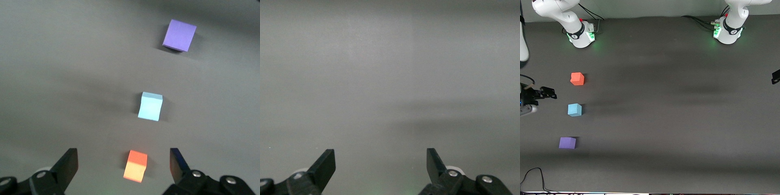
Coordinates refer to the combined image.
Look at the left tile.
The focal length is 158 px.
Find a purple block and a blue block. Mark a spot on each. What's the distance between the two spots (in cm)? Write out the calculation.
Purple block: pixel (180, 35), depth ≈ 38.2 cm
Blue block: pixel (150, 106), depth ≈ 43.7 cm
Offset in the image plane ≈ 18.8 cm
Depth offset = 43.7 - 38.2 = 5.5 cm
Total distance = √(offset in the image plane² + depth offset²) = √(18.8² + 5.5²) = 19.6 cm
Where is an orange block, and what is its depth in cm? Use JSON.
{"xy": [135, 165], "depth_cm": 48.2}
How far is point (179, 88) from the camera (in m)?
0.469
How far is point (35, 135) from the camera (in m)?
0.576
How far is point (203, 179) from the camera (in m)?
0.099
